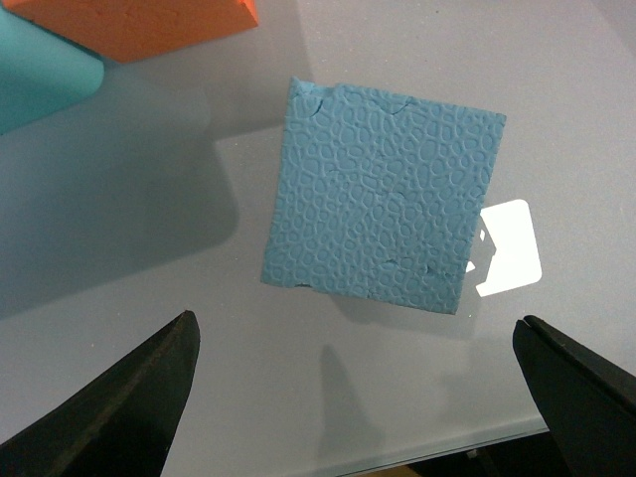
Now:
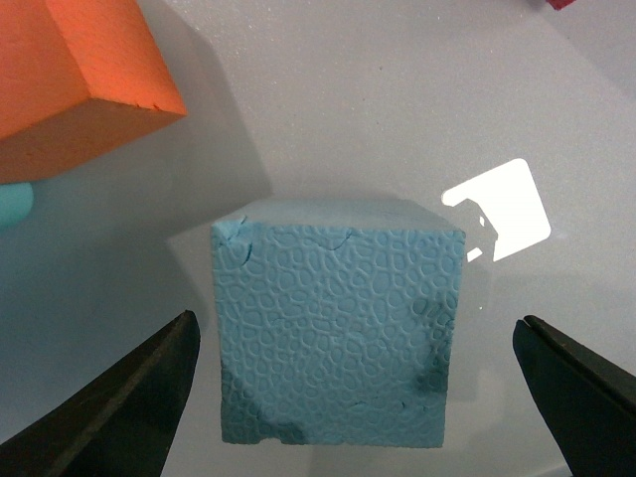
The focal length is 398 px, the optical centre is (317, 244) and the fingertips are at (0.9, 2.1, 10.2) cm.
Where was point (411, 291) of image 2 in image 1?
[452, 162]
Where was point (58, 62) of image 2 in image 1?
out of view
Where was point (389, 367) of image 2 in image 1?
[421, 230]
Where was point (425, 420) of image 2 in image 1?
[445, 286]
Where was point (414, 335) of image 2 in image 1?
[448, 203]
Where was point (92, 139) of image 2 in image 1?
[179, 18]
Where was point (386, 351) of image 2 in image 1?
[422, 215]
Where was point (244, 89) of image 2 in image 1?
[310, 9]
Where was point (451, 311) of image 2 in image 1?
[483, 186]
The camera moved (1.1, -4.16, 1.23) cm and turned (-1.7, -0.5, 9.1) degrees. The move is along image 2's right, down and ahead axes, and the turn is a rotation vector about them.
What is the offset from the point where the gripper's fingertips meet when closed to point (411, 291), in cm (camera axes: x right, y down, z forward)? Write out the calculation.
Match in image 1: (452, 162)
Lens distortion: small
Without the rotation = (452, 162) rotated by (1.7, 0.5, -9.1) degrees = (441, 129)
Disparity in y = 129 - 291 = -162 px
Pixels from centre = 129 - 244 = -115 px
Depth = (focal length * move down - pixels from centre * move ahead) / disparity = (398 * (-4.16) - (-115) * 1.23) / (-162) = (-1655.68 - (-141.45)) / (-162) = -1514.23 / (-162) = 9.3 cm
Right of the camera = (x - centre x) * depth / focal length = (411 - 317) * 9.3 / 398 = 2.2 cm
Down from the camera = (y - centre y) * depth / focal length = (291 - 244) * 9.3 / 398 = 1.1 cm
Offset = (right, down, depth) - fingertips = (2.2, 1.1, 9.3) - (0.9, 2.1, 10.2) = (1.3, -1.0, -0.9) cm
If I closed now, would that point be between the fingertips? maybe
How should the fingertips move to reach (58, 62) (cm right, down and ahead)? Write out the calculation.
Match in image 1: out of view, so can't triangulate
Depth by eye ≈ 8.5 cm
Right of the camera = (x - centre x) * depth / focal length = (58 - 317) * 8.5 / 398 = -5.5 cm
Down from the camera = (y - centre y) * depth / focal length = (62 - 244) * 8.5 / 398 = -3.9 cm
Offset = (right, down, depth) - fingertips = (-5.5, -3.9, 8.5) - (0.9, 2.1, 10.2) = (-6.4, -6.0, -1.7) cm
If I closed now, would that point be between the fingertips? no
